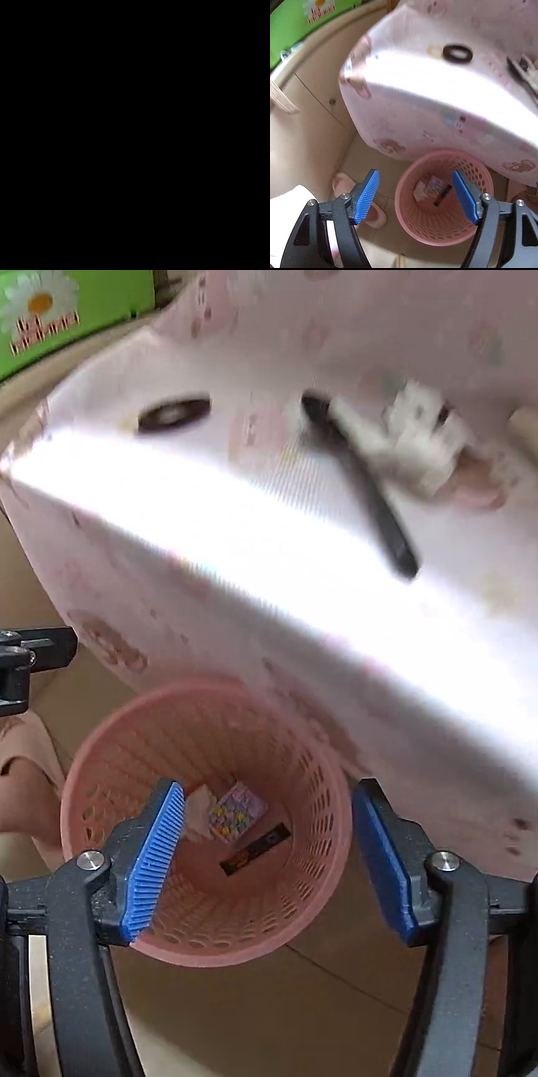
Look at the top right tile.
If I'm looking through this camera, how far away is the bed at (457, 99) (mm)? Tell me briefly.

Measured from the camera, the bed at (457, 99) is 93 millimetres away.

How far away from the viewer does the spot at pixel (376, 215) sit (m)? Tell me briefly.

In camera coordinates, the spot at pixel (376, 215) has a depth of 0.414 metres.

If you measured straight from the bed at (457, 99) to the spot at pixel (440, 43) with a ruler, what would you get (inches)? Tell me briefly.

As the crow flies, the bed at (457, 99) to the spot at pixel (440, 43) is 3.7 inches.

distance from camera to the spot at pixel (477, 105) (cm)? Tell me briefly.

Looking through the camera, the spot at pixel (477, 105) is about 9.0 centimetres away.

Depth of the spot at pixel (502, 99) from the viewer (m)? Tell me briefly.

The distance from the camera to the spot at pixel (502, 99) is 0.092 metres.

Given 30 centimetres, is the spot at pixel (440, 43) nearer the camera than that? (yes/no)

Yes

